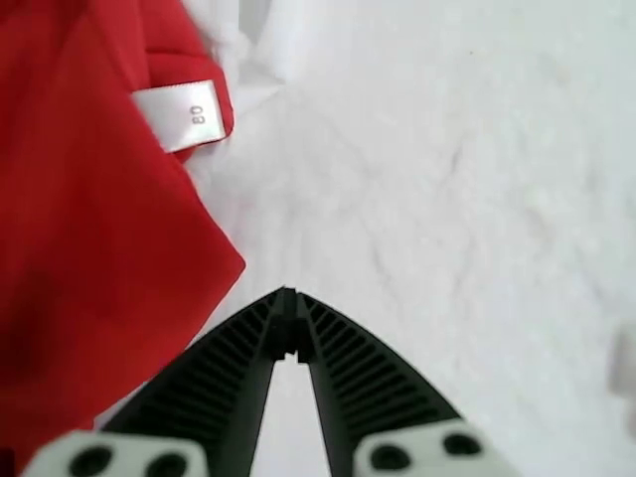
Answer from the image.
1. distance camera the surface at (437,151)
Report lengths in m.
0.162 m.
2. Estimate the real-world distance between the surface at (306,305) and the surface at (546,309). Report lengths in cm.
10.1 cm.
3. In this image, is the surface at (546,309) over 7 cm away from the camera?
Yes.
